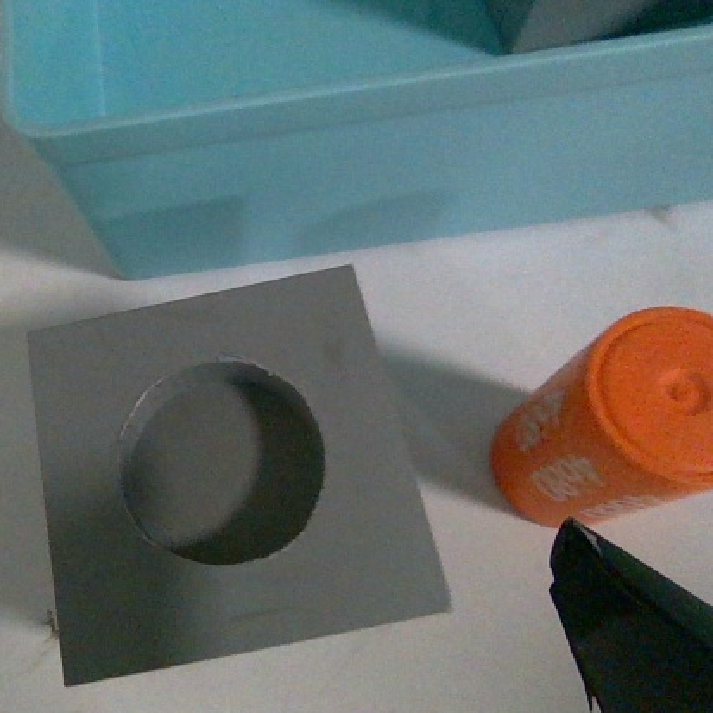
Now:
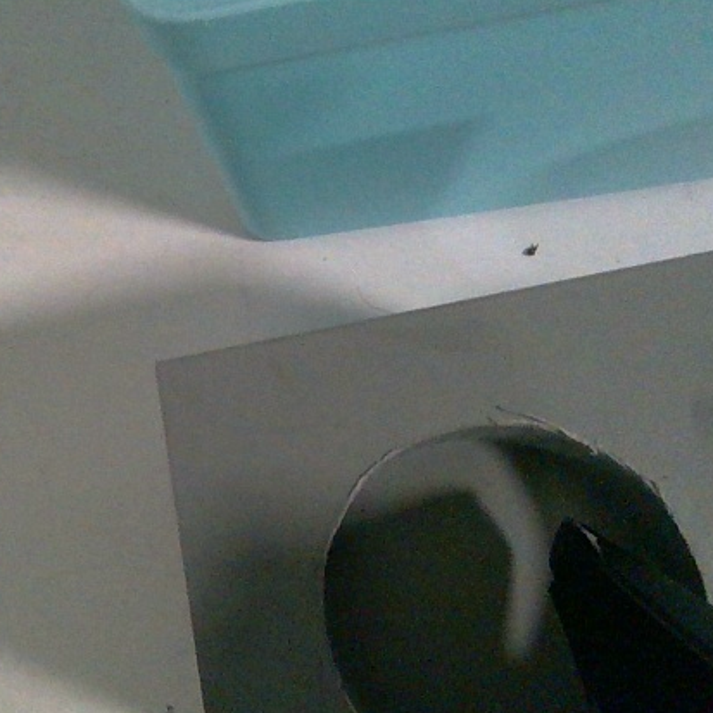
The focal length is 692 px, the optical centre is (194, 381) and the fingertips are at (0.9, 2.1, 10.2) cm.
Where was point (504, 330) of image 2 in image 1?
[227, 310]
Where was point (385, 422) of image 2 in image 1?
[160, 362]
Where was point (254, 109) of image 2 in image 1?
[95, 188]
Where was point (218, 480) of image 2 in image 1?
[61, 398]
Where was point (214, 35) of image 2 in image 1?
[61, 145]
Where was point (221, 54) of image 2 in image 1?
[68, 155]
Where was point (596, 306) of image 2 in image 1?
[276, 296]
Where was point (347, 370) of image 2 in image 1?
[139, 334]
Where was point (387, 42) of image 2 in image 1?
[163, 151]
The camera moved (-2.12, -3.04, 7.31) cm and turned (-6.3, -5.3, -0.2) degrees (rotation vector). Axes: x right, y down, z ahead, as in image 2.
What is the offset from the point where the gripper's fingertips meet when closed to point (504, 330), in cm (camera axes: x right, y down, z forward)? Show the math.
Match in image 1: (227, 310)
Lens distortion: small
With the camera's turn undone = (227, 310) rotated by (6.3, 5.3, 0.2) degrees = (293, 231)
Parallax in x = 293 - 504 = -211 px
Pixels from centre = 293 - 194 = 99 px
Depth = (focal length * move right - pixels from centre * move ahead) / parallax = (692 * (-2.12) - 99 * 7.31) / (-211) = (-1467.04 - 723.69) / (-211) = -2190.73 / (-211) = 10.4 cm
Right of the camera = (x - centre x) * depth / focal length = (504 - 194) * 10.4 / 692 = 4.7 cm
Down from the camera = (y - centre y) * depth / focal length = (330 - 381) * 10.4 / 692 = -0.8 cm
From the fingertips = (right, down, depth) - fingertips = (4.7, -0.8, 10.4) - (0.9, 2.1, 10.2) = (3.8, -2.9, 0.2) cm
Between the fingers? no
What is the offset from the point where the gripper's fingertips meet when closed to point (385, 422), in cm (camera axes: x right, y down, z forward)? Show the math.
Match in image 1: (160, 362)
Lens distortion: small
With the camera's turn undone = (160, 362) rotated by (6.3, 5.3, 0.2) degrees = (224, 285)
Parallax in x = 224 - 385 = -161 px
Pixels from centre = 224 - 194 = 30 px
Depth = (focal length * move right - pixels from centre * move ahead) / parallax = (692 * (-2.12) - 30 * 7.31) / (-161) = (-1467.04 - 219.3) / (-161) = -1686.34 / (-161) = 10.5 cm
Right of the camera = (x - centre x) * depth / focal length = (385 - 194) * 10.5 / 692 = 2.9 cm
Down from the camera = (y - centre y) * depth / focal length = (422 - 381) * 10.5 / 692 = 0.6 cm
From the fingertips = (right, down, depth) - fingertips = (2.9, 0.6, 10.5) - (0.9, 2.1, 10.2) = (2.0, -1.5, 0.3) cm
Between the fingers? maybe
